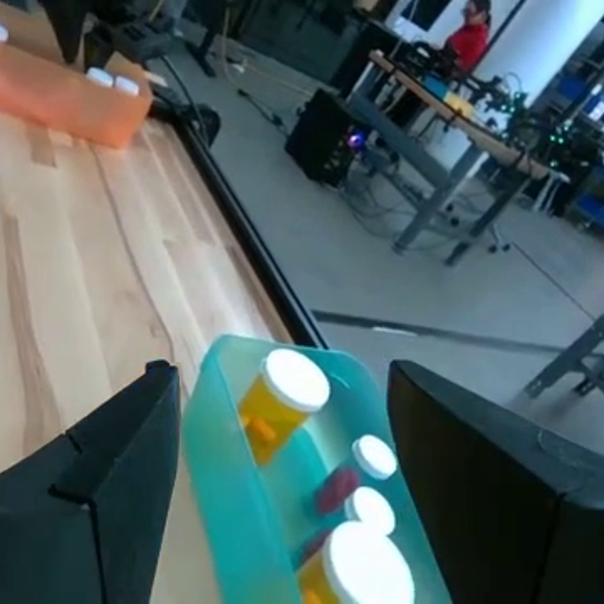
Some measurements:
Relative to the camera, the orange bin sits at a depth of 21 inches.
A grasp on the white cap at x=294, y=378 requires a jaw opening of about 2 inches.
